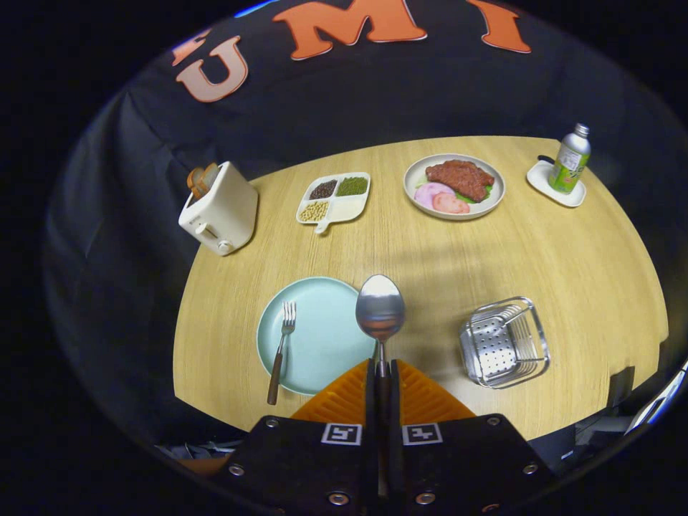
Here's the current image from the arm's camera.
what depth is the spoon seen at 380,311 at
approx. 14.7 centimeters

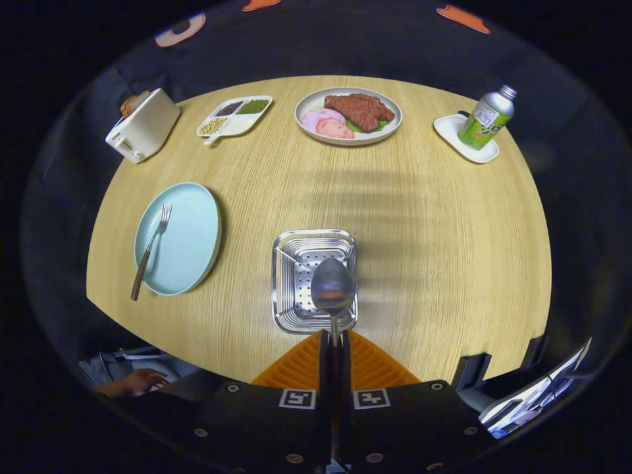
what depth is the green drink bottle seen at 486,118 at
approx. 22.1 centimeters

